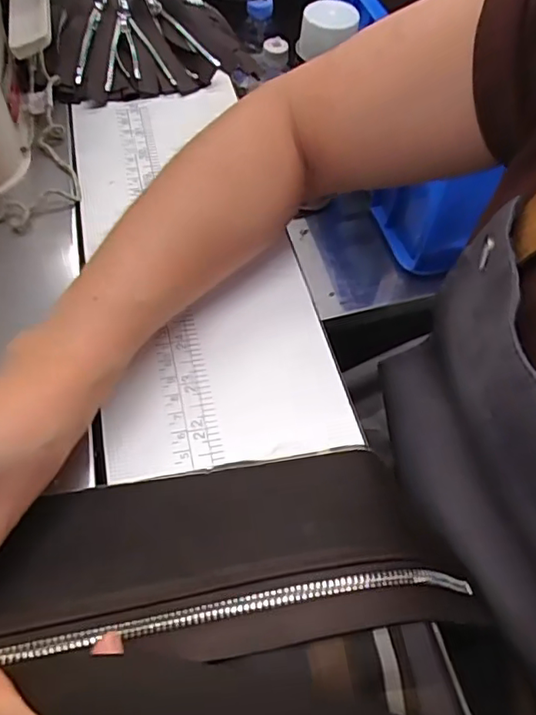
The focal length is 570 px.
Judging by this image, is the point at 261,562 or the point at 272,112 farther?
the point at 272,112

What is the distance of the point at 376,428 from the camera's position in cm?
45.4

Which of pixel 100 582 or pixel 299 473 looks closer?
pixel 100 582

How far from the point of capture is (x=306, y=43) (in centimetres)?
64.5

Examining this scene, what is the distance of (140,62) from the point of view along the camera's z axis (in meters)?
0.402

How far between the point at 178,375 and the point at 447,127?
0.177m

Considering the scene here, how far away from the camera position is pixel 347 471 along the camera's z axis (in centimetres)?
25.7

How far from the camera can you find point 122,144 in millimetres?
369

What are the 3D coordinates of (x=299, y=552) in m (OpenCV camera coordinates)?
(0.012, 0.077, 0.229)

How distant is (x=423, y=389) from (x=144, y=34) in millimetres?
326

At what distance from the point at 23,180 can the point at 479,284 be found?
27.6 centimetres

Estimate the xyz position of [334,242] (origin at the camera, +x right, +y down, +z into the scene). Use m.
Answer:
(0.079, -0.139, 0.687)

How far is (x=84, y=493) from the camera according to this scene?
0.784 feet

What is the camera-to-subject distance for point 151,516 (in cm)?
23.3

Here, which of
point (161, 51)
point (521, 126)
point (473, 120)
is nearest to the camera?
point (521, 126)

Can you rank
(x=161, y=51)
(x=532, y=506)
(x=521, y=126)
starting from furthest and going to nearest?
(x=161, y=51)
(x=521, y=126)
(x=532, y=506)

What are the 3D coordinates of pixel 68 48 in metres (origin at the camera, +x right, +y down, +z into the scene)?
(-0.145, -0.224, 0.395)

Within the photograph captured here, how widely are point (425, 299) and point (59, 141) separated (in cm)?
43.7

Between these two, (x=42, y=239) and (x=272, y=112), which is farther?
(x=42, y=239)

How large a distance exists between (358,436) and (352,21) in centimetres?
53.8

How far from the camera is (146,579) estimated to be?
8.80 inches

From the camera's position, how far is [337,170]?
306 mm

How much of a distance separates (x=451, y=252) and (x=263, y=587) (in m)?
0.532
